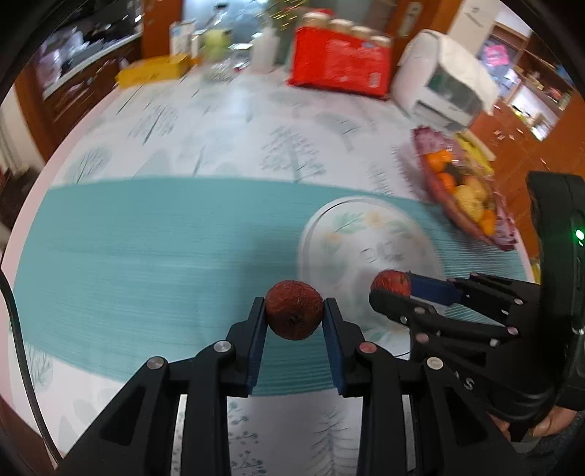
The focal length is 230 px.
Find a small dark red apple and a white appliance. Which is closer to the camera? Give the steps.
Small dark red apple: pixel (293, 306), depth: about 10.7 cm
White appliance: pixel (439, 83), depth: about 37.0 cm
Depths: 10.7 < 37.0
Closer: small dark red apple
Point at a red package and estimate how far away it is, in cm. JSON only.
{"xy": [333, 60], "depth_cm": 37.0}
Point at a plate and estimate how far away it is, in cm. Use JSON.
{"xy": [354, 238], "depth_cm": 24.8}
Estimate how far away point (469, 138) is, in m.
0.407
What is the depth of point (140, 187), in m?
0.220
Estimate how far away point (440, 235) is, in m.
0.290
